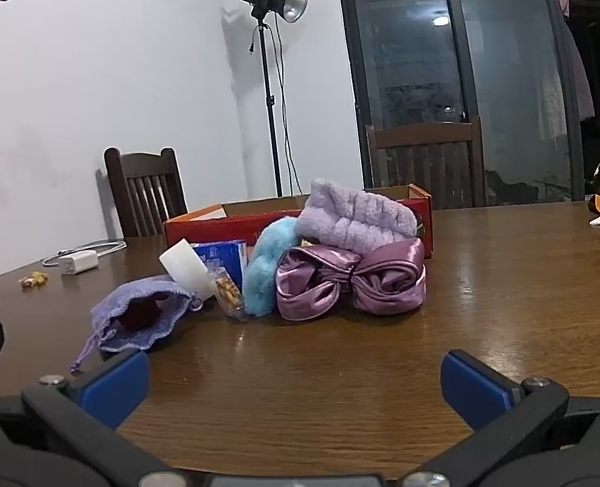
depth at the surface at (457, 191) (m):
1.49
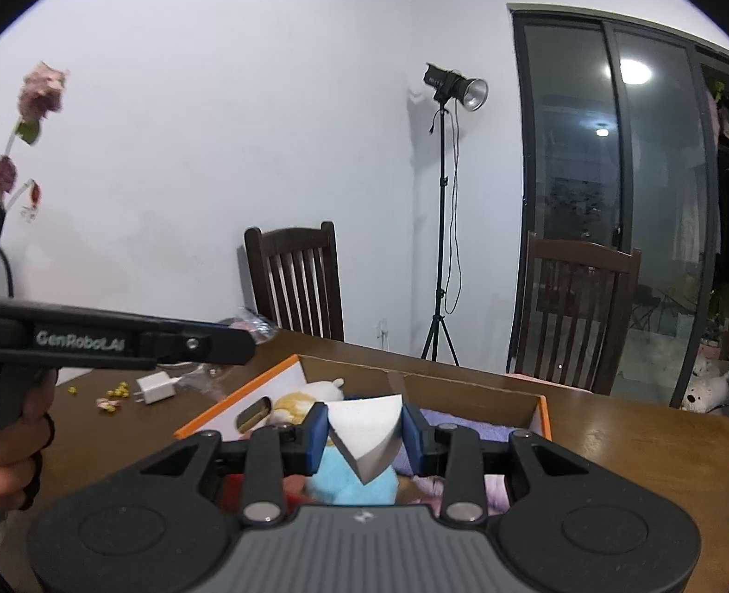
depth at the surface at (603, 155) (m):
1.43
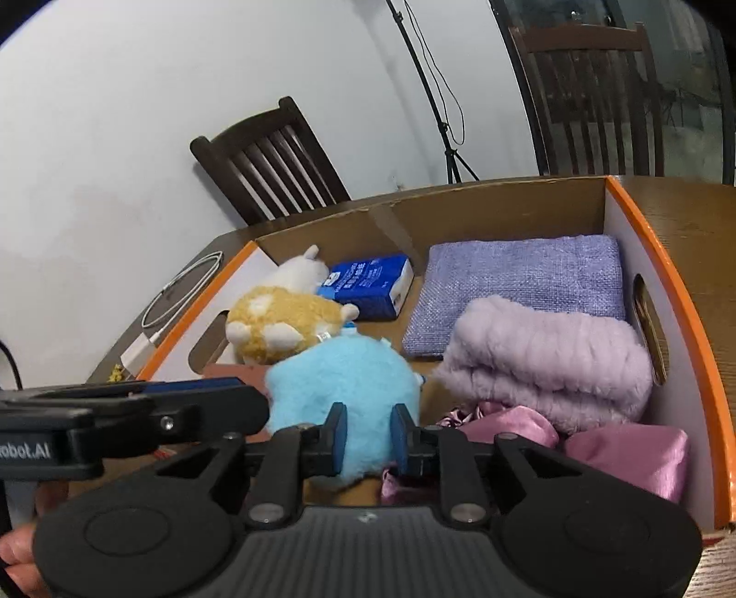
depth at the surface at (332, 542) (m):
0.05
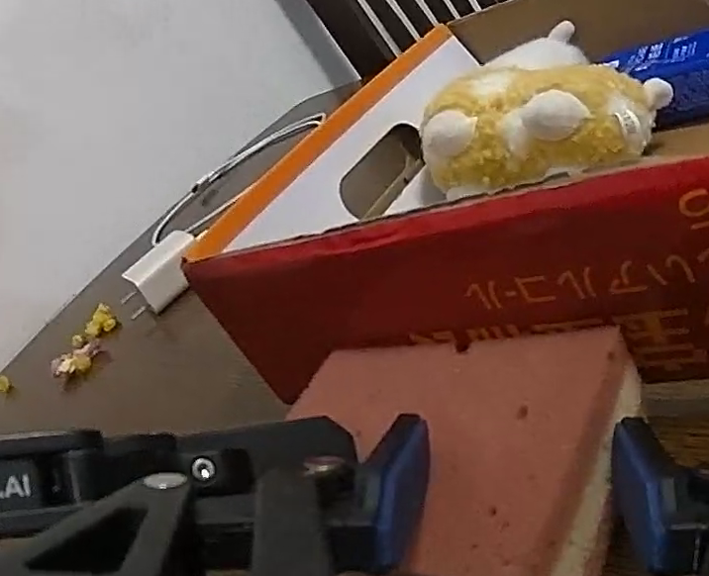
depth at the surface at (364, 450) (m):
0.17
